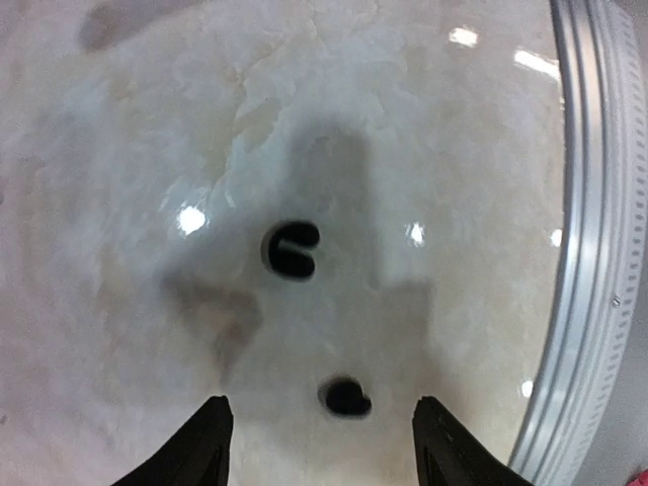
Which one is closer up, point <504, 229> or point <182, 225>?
The nearer one is point <182, 225>.
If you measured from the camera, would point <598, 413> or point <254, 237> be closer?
Point <254, 237> is closer to the camera.
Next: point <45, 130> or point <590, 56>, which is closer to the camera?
Point <45, 130> sits closer.
